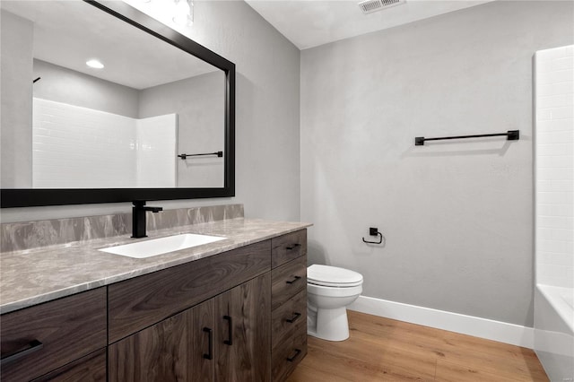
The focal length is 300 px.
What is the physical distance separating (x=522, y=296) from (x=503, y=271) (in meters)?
0.19

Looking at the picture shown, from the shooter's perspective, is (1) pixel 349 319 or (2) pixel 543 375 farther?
(1) pixel 349 319

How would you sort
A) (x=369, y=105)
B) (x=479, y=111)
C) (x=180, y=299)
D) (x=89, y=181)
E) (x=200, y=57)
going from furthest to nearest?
(x=369, y=105) > (x=479, y=111) > (x=200, y=57) > (x=89, y=181) > (x=180, y=299)

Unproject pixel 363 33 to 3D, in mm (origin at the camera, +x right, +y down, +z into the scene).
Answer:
(658, -1350, 2613)

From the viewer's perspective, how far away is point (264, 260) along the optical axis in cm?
141

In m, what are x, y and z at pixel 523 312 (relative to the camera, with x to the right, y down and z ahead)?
(1.63, 0.84, 2.10)

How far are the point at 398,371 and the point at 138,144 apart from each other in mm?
1908

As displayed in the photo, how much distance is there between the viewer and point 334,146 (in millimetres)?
2781

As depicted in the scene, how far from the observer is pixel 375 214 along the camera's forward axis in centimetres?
260

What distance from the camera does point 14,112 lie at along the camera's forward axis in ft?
3.44

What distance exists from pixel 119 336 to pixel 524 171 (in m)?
2.49

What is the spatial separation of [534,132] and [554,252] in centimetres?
80

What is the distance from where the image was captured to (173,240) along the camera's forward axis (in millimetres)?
1425

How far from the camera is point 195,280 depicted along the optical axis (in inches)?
40.6

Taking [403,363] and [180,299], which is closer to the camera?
[180,299]

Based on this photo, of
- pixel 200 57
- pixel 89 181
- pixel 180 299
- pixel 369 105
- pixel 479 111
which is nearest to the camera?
pixel 180 299

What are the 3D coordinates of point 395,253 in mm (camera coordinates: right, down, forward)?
(901, 515, 2518)

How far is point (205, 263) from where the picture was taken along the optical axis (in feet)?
3.52

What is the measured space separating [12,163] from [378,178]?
2.31 meters

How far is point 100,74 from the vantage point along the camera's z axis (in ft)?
4.27

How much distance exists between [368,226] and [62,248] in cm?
216

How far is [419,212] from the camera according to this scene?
2432 millimetres

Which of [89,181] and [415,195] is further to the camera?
[415,195]
